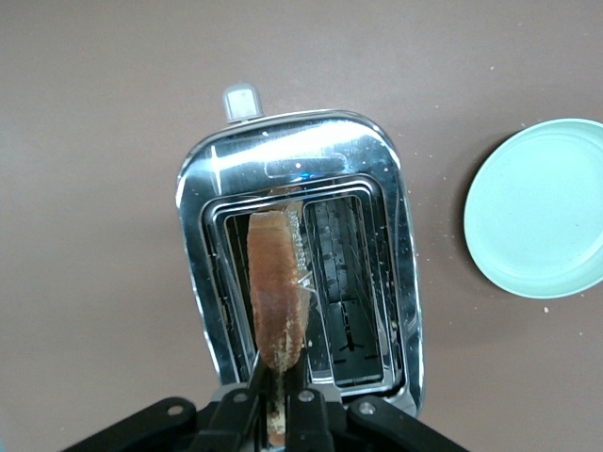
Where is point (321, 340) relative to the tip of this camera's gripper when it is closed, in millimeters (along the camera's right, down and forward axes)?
(22, 15, 90)

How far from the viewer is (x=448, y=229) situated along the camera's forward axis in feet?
1.378

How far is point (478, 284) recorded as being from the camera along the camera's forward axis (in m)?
0.435

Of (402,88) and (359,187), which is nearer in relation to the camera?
(359,187)

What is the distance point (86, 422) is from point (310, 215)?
1.500 ft

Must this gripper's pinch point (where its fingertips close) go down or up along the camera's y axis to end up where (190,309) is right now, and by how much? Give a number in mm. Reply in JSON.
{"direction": "down", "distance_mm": 34}

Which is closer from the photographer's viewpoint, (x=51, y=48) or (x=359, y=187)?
(x=359, y=187)

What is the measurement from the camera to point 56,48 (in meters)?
0.379

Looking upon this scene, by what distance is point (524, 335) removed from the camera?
450mm

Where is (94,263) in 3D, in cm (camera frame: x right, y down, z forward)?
(-24.9, 3.9, 43.0)

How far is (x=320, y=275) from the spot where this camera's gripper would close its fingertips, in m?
0.105

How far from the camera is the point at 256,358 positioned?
0.480ft

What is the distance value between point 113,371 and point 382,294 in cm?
39.2

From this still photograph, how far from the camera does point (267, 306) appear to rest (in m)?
0.124

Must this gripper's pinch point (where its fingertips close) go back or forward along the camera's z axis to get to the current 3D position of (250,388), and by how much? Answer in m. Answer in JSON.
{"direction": "back", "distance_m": 0.041}

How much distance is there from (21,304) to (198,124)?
313 mm

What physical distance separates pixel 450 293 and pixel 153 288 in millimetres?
358

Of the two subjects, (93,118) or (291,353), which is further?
(93,118)

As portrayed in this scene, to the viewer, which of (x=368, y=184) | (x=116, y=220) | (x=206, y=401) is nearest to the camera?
(x=368, y=184)

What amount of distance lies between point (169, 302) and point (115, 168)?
0.551ft

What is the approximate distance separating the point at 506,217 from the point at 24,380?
2.056ft

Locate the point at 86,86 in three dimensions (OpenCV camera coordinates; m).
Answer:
(-0.233, -0.154, 0.387)

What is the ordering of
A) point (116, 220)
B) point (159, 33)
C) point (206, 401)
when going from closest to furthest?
point (159, 33), point (116, 220), point (206, 401)

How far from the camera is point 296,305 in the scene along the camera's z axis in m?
0.124

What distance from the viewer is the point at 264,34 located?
37.5 cm

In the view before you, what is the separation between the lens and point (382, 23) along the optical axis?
37.3 centimetres

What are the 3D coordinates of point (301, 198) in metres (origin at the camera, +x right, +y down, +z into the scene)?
(-0.002, -0.020, 0.229)
